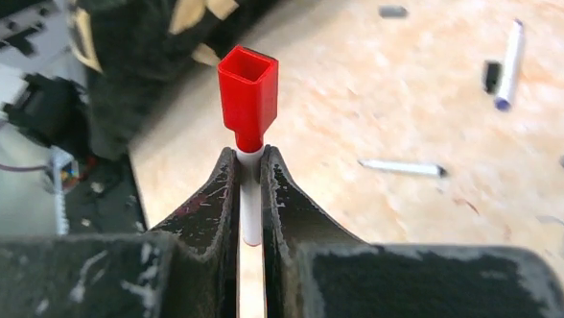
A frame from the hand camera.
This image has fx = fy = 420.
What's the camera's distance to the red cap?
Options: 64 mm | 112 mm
112 mm
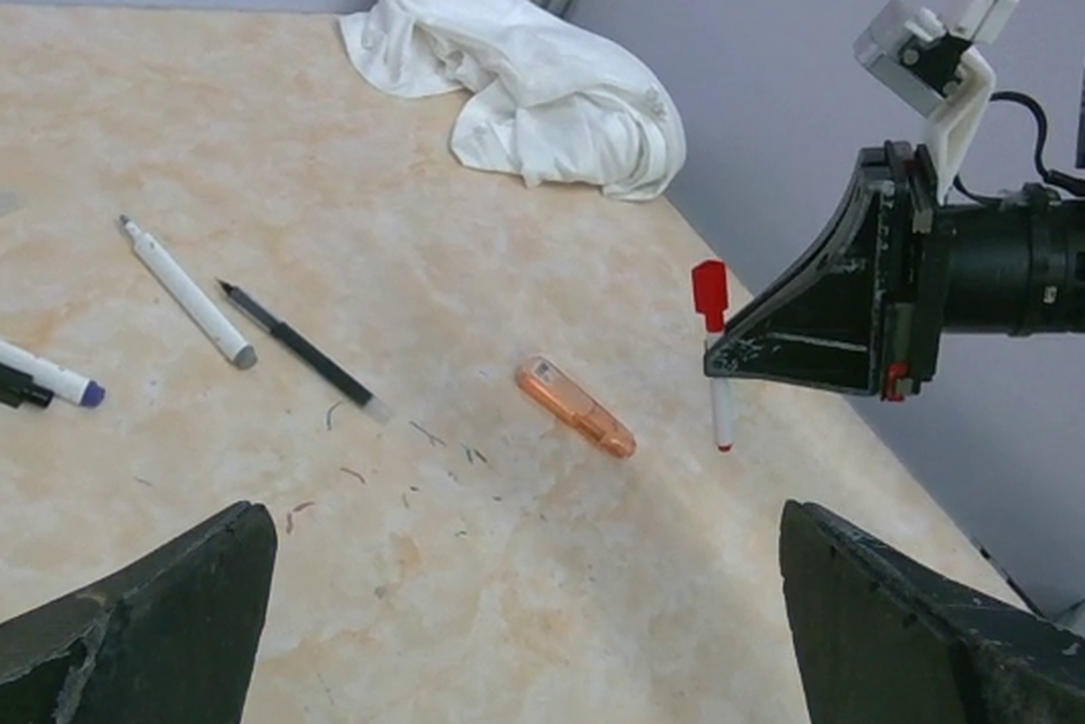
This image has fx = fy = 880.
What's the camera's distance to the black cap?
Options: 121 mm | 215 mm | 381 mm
381 mm
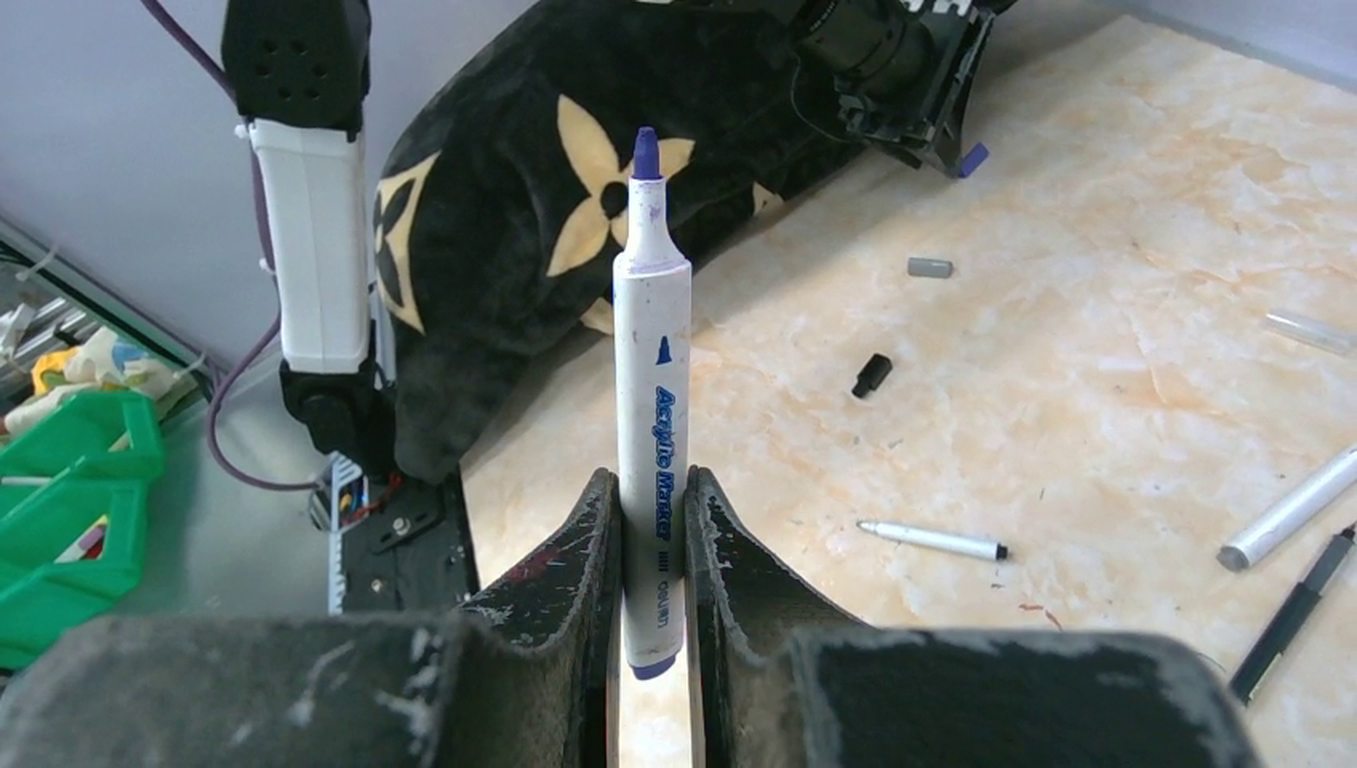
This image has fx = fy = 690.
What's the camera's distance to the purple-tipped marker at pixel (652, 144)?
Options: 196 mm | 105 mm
105 mm
